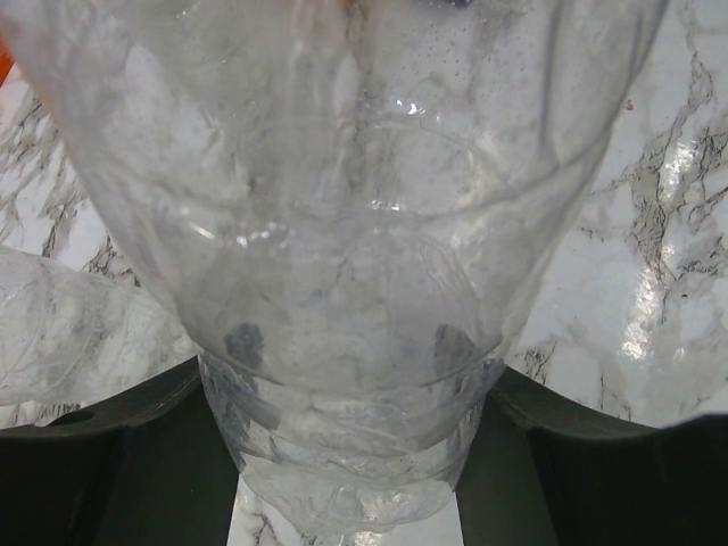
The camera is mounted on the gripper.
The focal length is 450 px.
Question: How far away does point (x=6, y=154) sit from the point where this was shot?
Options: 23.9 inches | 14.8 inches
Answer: 14.8 inches

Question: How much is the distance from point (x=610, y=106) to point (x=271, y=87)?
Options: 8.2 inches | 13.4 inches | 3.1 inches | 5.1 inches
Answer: 8.2 inches

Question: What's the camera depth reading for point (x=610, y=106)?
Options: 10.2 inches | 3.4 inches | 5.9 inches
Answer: 10.2 inches

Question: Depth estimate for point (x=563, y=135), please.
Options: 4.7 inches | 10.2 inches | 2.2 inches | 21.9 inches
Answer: 10.2 inches

